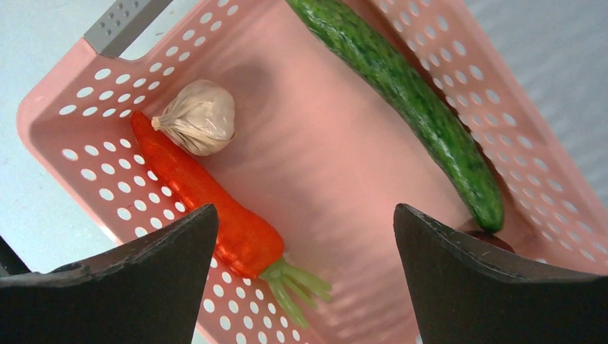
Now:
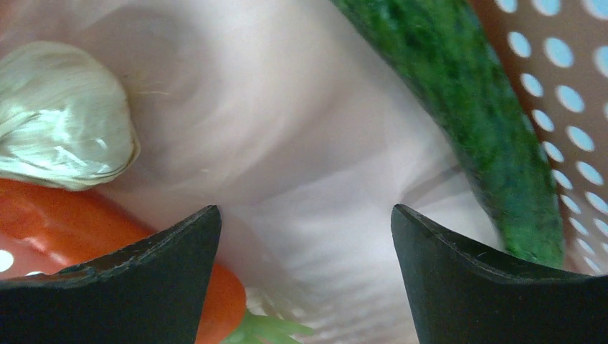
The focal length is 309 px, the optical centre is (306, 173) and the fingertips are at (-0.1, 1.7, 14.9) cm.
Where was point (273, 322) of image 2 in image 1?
[304, 274]
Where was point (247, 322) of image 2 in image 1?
[283, 265]
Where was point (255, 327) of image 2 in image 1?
[289, 269]
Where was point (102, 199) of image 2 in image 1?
[205, 170]
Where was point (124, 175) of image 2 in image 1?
[221, 156]
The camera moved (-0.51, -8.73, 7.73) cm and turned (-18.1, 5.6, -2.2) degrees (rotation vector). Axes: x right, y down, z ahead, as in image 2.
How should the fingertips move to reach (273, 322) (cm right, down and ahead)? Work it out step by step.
Match in image 1: (304, 274)
Lens distortion: small
Corrected for the turn = (304, 274) rotated by (18.1, -5.6, 2.2) degrees = (272, 173)
Parallax in y = 173 − 322 = -149 px
Pixels from centre = 173 − 173 = 0 px
Depth = (focal length × move down − pixels from centre × move ahead) / parallax = (309 × (-8.73) − 0 × 7.73) / (-149) = (-2697.57 − 0) / (-149) = -2697.57 / (-149) = 18.1 cm
Right of the camera = (x − centre x) × depth / focal length = (273 − 306) × 18.1 / 309 = -1.9 cm
Down from the camera = (y − centre y) × depth / focal length = (322 − 173) × 18.1 / 309 = 8.7 cm
Offset = (right, down, depth) − fingertips = (-1.9, 8.7, 18.1) − (-0.1, 1.7, 14.9) = (-1.8, 7.0, 3.2) cm
Would the fingertips close on that exact spot? no
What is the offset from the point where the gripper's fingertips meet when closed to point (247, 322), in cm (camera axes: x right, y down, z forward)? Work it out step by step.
Match in image 1: (283, 265)
Lens distortion: small
Corrected for the turn = (283, 265) rotated by (18.1, -5.6, 2.2) degrees = (252, 164)
Parallax in y = 164 − 322 = -158 px
Pixels from centre = 164 − 173 = -9 px
Depth = (focal length × move down − pixels from centre × move ahead) / parallax = (309 × (-8.73) − (-9) × 7.73) / (-158) = (-2697.57 − (-69.57)) / (-158) = -2628 / (-158) = 16.6 cm
Right of the camera = (x − centre x) × depth / focal length = (247 − 306) × 16.6 / 309 = -3.2 cm
Down from the camera = (y − centre y) × depth / focal length = (322 − 173) × 16.6 / 309 = 8.0 cm
Offset = (right, down, depth) − fingertips = (-3.2, 8.0, 16.6) − (-0.1, 1.7, 14.9) = (-3.1, 6.3, 1.7) cm
Would the fingertips close on that exact spot? no
